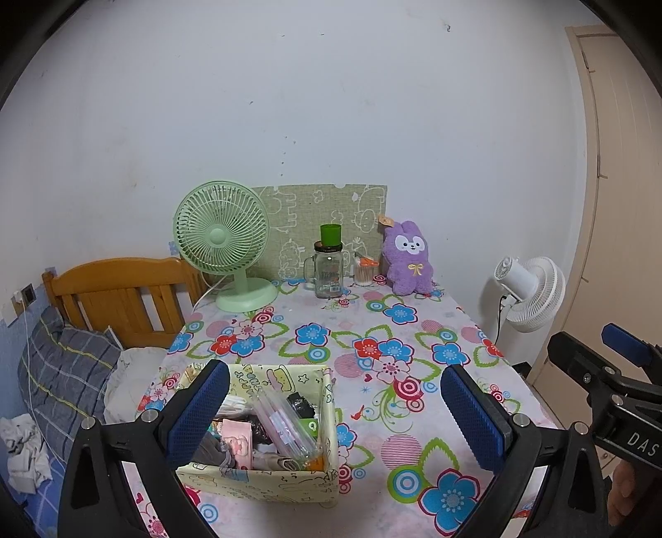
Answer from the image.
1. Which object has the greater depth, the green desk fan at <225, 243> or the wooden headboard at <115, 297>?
The wooden headboard.
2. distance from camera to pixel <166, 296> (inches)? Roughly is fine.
29 in.
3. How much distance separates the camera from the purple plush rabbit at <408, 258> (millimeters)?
670 mm.
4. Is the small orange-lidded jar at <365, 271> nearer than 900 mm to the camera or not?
Yep.
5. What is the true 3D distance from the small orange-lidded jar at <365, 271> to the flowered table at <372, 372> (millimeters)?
347 mm.
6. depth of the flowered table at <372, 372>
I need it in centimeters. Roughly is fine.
43 cm.
